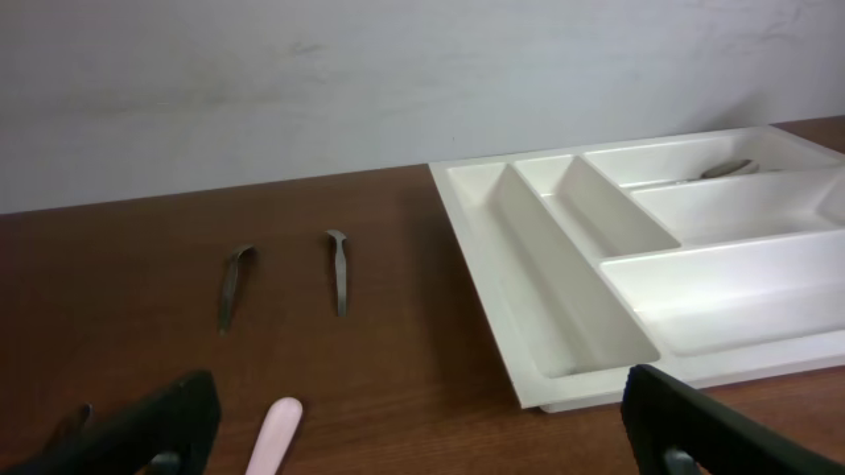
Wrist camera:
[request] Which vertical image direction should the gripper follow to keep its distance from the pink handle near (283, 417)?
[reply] Up.
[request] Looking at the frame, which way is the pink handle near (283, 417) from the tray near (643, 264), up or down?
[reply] Down.
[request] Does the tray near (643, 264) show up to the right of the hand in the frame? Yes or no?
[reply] Yes.
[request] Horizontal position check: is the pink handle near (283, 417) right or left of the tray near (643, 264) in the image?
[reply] Left.
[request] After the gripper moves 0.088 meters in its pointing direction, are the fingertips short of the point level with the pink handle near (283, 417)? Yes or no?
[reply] Yes.
